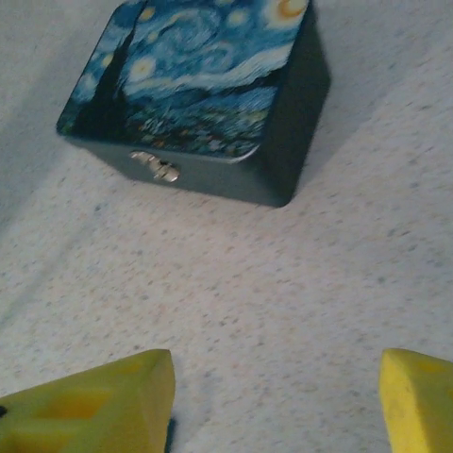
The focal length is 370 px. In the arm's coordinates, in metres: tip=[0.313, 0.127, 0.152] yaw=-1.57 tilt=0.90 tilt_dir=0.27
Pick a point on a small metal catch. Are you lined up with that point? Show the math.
Small metal catch: at (162, 170)
Spot straight below the gripper: (351, 377)
Error right in the picture ≈ -0.113 m
Error up in the picture ≈ 0.136 m
Picture right, in the arm's axes = (cos(yaw), sin(yaw)) = (cos(-1.57), sin(-1.57)) = (0.001, -1.000)
Picture up, in the arm's axes = (-sin(yaw), cos(yaw)) = (1.000, 0.001)
Move = error right × picture right + error up × picture up = -0.113 × (0.001, -1.000) + 0.136 × (1.000, 0.001) = (0.136, 0.113) m
Goal = tip + move = (0.313, 0.127) + (0.136, 0.113) = (0.449, 0.240) m
Length of the move = √(0.136² + 0.113²) = 0.177 m
Lined up (within 0.02 m)? 0.177 ≥ 0.02, so no
